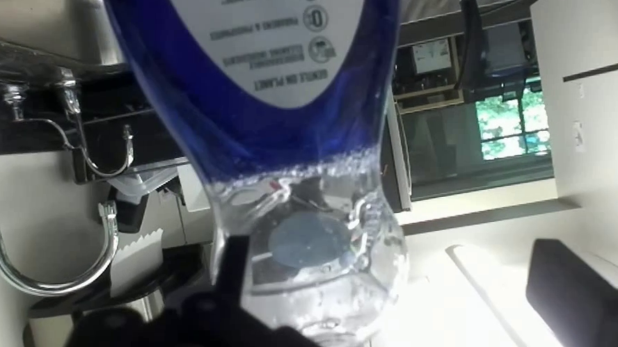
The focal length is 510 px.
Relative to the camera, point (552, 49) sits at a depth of 5.12 m.
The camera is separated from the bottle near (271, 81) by 0.17 m.
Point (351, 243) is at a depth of 0.18 m.
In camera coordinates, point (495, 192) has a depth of 6.05 m.
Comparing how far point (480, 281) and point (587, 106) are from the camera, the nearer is point (480, 281).
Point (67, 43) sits 0.75 m from the camera.
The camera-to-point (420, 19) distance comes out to 5.64 m.
